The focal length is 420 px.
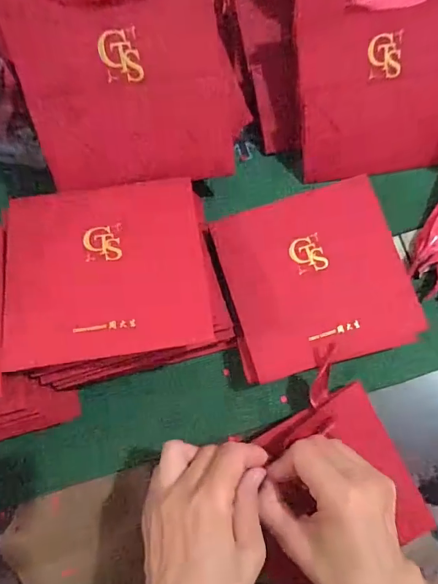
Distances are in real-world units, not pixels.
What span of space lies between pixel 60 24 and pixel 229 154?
138 mm

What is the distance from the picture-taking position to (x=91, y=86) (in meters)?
0.33

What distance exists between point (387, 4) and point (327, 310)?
0.777 ft

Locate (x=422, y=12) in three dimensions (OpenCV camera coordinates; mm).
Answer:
(159, -213, 351)

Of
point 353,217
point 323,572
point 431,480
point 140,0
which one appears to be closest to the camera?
point 323,572

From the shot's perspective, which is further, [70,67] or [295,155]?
[295,155]

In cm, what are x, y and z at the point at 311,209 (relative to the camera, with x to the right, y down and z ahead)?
(7.8, -6.7, 36.0)

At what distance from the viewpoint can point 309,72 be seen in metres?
0.37

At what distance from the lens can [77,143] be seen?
0.33 metres

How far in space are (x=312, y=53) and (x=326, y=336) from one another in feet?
0.75

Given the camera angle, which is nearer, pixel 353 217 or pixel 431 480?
pixel 353 217

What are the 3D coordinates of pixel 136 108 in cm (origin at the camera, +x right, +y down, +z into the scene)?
(-5.9, -13.2, 33.7)

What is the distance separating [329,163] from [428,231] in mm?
107

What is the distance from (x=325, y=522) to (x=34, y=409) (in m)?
0.22

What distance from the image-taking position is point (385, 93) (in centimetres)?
37.3

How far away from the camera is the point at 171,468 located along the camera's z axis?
270 millimetres

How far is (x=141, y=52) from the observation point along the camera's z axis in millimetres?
328

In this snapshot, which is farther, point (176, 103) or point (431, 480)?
point (431, 480)

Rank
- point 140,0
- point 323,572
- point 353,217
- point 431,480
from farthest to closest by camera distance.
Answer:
point 431,480 > point 353,217 > point 140,0 > point 323,572

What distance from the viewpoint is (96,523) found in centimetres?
33.3

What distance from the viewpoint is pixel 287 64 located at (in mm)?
397

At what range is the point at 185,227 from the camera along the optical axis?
35.4 centimetres

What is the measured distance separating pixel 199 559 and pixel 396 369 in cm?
23.1
